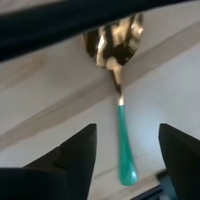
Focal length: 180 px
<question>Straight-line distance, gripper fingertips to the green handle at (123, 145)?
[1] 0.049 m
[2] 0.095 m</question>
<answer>1</answer>
